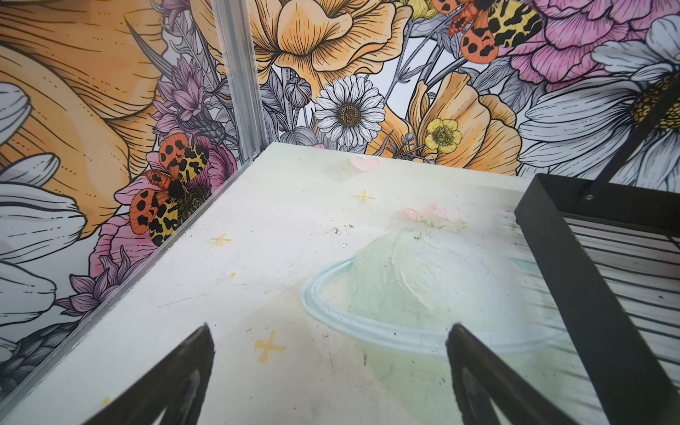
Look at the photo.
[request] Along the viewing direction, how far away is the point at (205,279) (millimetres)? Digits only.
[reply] 242
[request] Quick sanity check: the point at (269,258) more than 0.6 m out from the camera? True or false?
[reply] false
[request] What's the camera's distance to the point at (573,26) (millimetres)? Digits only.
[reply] 301
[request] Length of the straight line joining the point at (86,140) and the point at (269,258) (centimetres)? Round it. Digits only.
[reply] 20
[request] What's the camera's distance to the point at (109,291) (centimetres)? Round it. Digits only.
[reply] 28
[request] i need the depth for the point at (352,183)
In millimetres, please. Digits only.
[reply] 374
